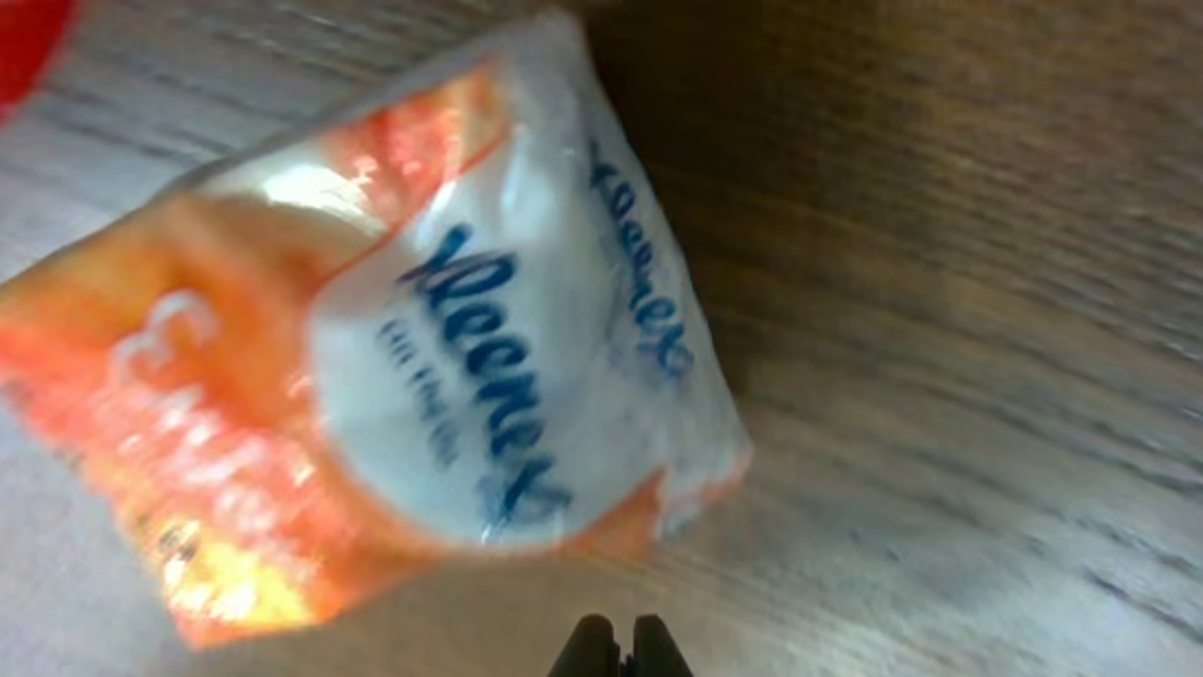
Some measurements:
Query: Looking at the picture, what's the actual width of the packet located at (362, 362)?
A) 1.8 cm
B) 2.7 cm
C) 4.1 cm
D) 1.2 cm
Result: C)
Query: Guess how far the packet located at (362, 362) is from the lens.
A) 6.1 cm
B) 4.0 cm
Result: A)
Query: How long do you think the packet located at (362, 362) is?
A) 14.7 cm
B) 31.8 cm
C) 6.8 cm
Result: C)
